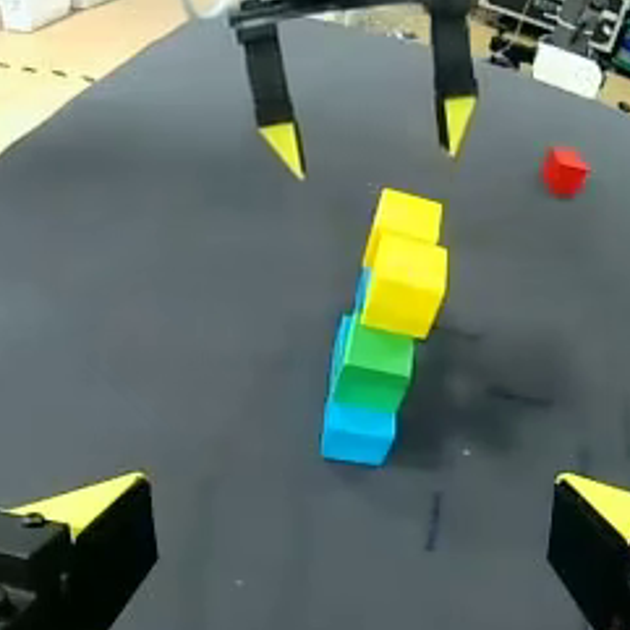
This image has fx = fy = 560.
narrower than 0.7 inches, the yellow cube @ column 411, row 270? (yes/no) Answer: No.
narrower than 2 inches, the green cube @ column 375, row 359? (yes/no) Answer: Yes.
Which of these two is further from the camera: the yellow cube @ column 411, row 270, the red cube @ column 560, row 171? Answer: The red cube.
